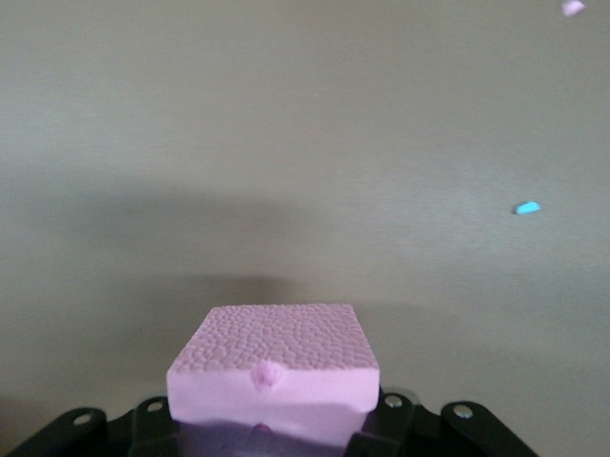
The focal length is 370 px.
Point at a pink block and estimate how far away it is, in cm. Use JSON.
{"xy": [293, 368], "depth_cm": 10.3}
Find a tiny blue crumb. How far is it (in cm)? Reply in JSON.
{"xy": [530, 207], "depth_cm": 21.9}
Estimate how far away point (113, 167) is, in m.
0.219
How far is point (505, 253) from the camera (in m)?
0.221
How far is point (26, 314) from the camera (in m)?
0.224
